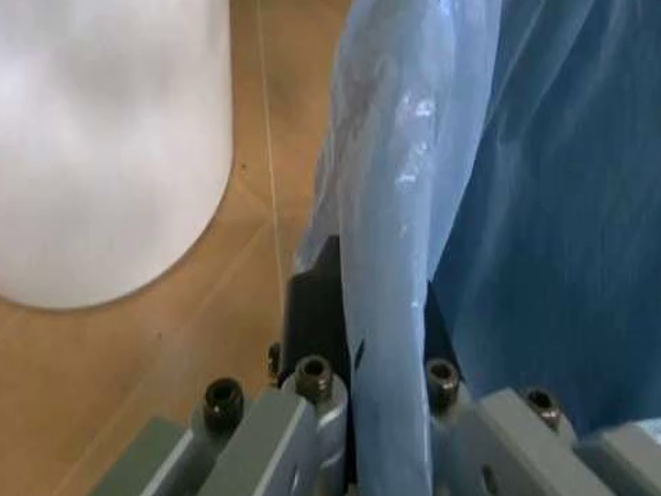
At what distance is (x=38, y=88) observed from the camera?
0.959 ft

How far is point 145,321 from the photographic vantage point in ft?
1.574

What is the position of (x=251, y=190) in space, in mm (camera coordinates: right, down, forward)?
(-99, -54, 563)

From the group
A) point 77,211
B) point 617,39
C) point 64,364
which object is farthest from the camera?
point 64,364

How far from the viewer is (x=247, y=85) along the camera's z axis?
629 millimetres

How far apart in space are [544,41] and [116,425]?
436 millimetres

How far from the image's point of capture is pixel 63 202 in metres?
0.363

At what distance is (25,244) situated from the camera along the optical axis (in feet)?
1.267

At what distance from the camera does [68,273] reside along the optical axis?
421mm

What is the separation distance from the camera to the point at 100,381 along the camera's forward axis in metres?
0.449

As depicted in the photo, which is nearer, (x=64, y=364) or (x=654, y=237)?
(x=654, y=237)

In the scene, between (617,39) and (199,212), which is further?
(199,212)

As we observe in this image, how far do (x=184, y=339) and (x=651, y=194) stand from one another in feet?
1.373

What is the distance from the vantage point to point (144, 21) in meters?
0.311

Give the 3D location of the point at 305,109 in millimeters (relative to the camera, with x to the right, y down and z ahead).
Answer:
(-35, -143, 626)

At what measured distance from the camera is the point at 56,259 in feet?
1.326

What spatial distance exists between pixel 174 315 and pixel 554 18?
42.1 cm

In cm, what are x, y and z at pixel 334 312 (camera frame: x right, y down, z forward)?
(0.1, 1.2, 11.1)

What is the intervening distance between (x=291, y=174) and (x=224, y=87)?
14.4 cm

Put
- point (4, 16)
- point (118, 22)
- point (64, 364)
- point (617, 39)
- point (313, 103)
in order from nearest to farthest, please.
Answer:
point (617, 39), point (4, 16), point (118, 22), point (64, 364), point (313, 103)

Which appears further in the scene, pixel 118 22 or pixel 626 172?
pixel 118 22

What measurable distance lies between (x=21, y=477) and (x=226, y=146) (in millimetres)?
318

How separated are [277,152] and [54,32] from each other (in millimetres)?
332
